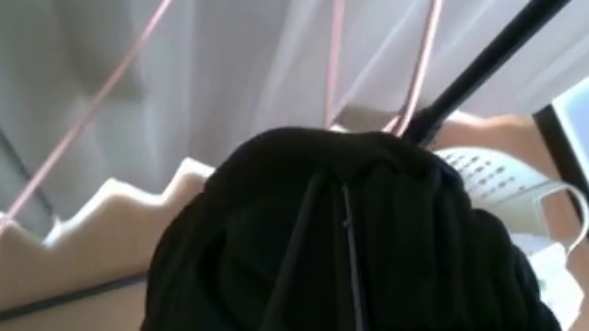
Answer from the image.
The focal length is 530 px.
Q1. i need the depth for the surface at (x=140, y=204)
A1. Approx. 128.0 cm

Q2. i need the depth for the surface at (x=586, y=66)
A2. Approx. 140.8 cm

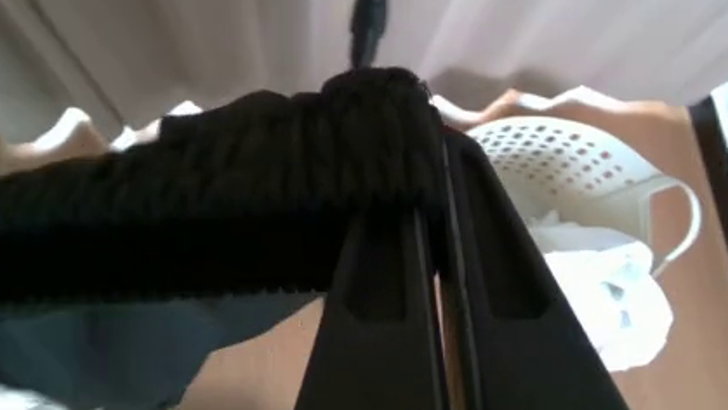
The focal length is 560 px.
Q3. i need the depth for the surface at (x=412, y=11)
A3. Approx. 98.2 cm

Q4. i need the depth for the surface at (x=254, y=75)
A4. Approx. 119.9 cm

